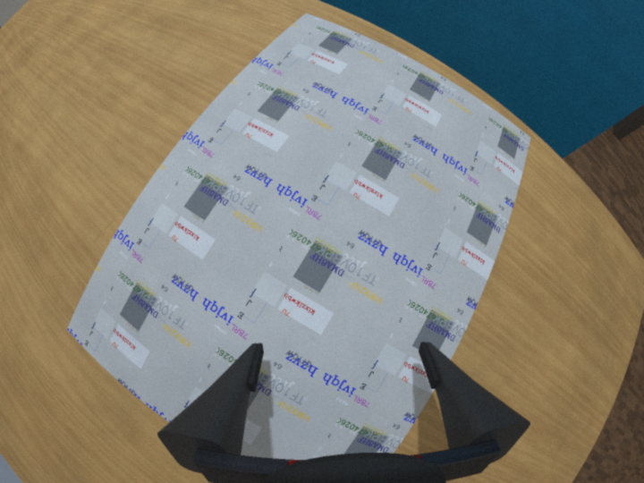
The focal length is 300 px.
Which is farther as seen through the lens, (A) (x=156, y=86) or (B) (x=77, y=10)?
(B) (x=77, y=10)

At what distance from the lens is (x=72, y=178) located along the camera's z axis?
0.529 ft

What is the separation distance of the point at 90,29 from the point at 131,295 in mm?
291

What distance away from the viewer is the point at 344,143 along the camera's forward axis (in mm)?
176

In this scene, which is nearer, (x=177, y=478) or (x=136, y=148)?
(x=177, y=478)

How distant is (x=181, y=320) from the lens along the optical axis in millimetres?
149

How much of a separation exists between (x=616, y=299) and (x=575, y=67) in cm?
42.4

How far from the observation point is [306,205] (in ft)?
0.547

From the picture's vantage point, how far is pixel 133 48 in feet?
0.615

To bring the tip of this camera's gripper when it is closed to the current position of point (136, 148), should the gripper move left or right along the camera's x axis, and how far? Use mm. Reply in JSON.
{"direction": "left", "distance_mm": 133}

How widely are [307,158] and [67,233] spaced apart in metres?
0.170

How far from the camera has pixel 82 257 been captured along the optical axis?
0.497 feet

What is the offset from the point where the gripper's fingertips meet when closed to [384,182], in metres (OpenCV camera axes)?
(0.027, -0.086, 0.037)

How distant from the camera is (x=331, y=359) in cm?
15.1

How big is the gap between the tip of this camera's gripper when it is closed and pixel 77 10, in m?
0.462

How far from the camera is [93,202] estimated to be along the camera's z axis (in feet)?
0.522

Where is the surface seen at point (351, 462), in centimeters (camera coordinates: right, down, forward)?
(0.7, 5.3, 5.9)

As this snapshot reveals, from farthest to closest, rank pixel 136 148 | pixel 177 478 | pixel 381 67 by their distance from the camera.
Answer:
pixel 381 67
pixel 136 148
pixel 177 478

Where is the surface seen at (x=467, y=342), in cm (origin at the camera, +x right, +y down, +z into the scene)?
(8.5, 5.9, 15.7)

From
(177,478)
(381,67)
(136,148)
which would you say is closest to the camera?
(177,478)

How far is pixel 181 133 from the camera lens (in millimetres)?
172

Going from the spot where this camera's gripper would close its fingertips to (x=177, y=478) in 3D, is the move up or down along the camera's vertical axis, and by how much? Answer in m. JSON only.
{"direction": "down", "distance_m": 0.093}

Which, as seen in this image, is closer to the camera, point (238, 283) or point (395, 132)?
point (238, 283)

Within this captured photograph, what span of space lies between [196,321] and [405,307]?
11.4 cm

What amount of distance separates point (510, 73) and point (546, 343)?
0.528 metres

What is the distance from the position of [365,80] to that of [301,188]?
0.094 meters

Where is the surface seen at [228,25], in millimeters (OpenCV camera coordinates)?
(-77, -177, 195)
